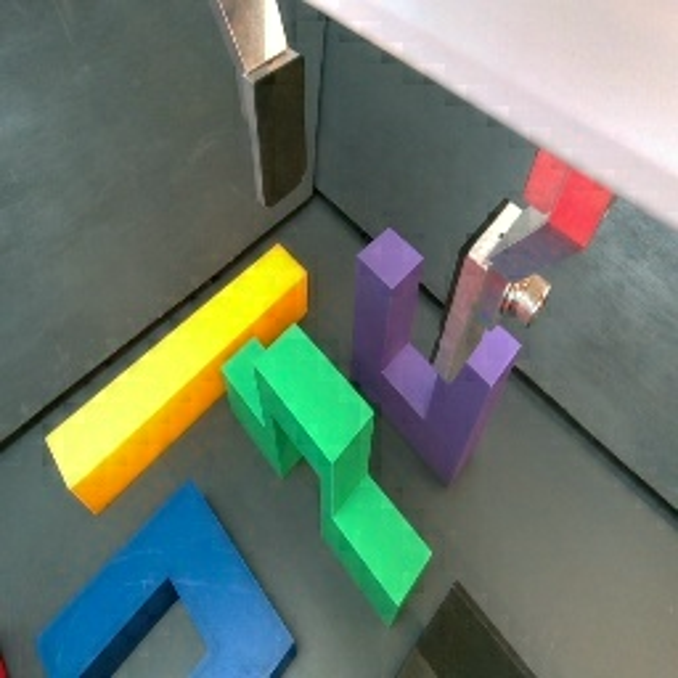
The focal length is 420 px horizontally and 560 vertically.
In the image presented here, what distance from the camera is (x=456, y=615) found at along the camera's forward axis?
22.8 centimetres

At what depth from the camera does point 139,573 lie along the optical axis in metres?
0.24

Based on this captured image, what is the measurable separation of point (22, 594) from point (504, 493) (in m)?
0.32

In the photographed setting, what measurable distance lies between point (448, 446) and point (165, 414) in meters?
0.19

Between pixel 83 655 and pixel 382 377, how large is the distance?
0.707 ft

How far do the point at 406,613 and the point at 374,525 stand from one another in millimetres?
56

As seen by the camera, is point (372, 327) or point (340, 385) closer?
point (340, 385)

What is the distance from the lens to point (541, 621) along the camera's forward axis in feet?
0.84

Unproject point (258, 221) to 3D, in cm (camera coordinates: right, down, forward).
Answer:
(-7.1, -8.8, 40.2)

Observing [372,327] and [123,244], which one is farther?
[123,244]

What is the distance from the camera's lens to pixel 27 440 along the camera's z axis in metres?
0.31

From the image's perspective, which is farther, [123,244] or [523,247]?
[123,244]

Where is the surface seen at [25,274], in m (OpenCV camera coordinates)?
(-0.225, -0.038, 0.303)

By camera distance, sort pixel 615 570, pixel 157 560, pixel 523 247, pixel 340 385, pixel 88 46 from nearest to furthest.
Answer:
pixel 523 247
pixel 340 385
pixel 157 560
pixel 615 570
pixel 88 46

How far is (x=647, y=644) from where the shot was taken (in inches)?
9.85

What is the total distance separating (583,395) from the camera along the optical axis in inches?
12.12

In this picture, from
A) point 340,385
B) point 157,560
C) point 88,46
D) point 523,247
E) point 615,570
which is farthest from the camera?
point 88,46

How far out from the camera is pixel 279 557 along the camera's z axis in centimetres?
27.2

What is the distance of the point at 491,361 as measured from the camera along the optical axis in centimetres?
22.3

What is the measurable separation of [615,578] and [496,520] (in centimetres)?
7.7

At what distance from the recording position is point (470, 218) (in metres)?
0.35

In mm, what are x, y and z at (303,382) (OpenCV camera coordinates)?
(-14, 16, 216)

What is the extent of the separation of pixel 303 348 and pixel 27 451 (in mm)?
231
